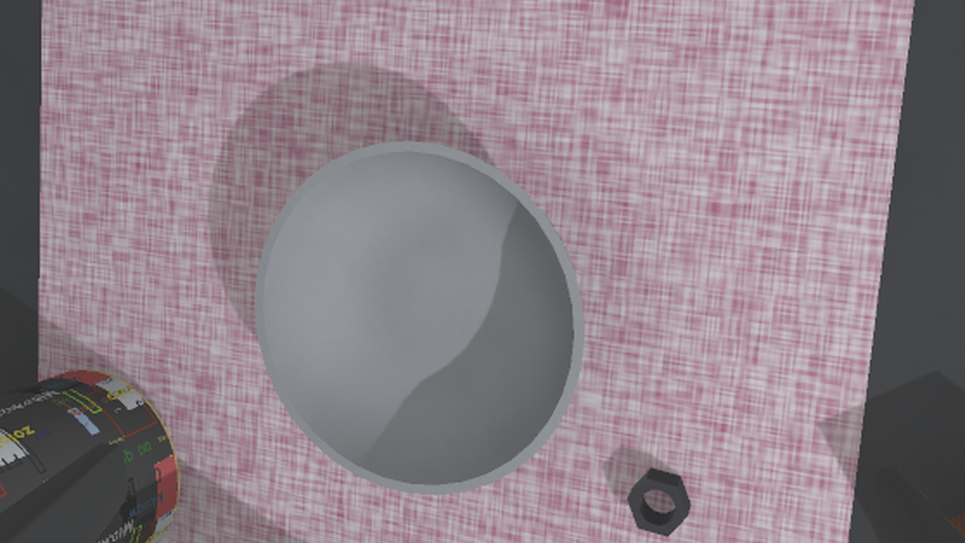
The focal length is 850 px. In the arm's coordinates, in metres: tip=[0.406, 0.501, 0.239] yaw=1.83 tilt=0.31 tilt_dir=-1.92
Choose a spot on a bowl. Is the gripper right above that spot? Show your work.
Bowl: pixel (419, 317)
Spot straight below the gripper: (653, 289)
Offset right in the image ≈ -0.075 m
Offset up in the image ≈ -0.014 m
Image right, in the arm's axes = (cos(yaw), sin(yaw)) = (cos(1.83), sin(1.83)) = (-0.256, 0.967)
Image up, in the arm's axes = (-sin(yaw), cos(yaw)) = (-0.967, -0.256)
Move = offset right · image right + offset up · image up = -0.075 · (-0.256, 0.967) + (-0.014) · (-0.967, -0.256) = (0.033, -0.069) m
Target = tip + move = (0.406, 0.501) + (0.033, -0.069) = (0.439, 0.432) m
Length of the move = √(0.033² + (-0.069)²) = 0.076 m
Lined up (within 0.02 m)? 0.076 ≥ 0.02, so no
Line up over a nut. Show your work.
Nut: pixel (651, 516)
Spot straight below the gripper: (653, 289)
Offset right in the image ≈ 0.002 m
Offset up in the image ≈ -0.069 m
Image right, in the arm's axes = (cos(yaw), sin(yaw)) = (cos(1.83), sin(1.83)) = (-0.256, 0.967)
Image up, in the arm's axes = (-sin(yaw), cos(yaw)) = (-0.967, -0.256)
Move = offset right · image right + offset up · image up = 0.002 · (-0.256, 0.967) + (-0.069) · (-0.967, -0.256) = (0.066, 0.020) m
Target = tip + move = (0.406, 0.501) + (0.066, 0.020) = (0.472, 0.521) m
Length of the move = √(0.066² + 0.020²) = 0.069 m
Already lined up (within 0.02 m)? 0.069 ≥ 0.02, so no
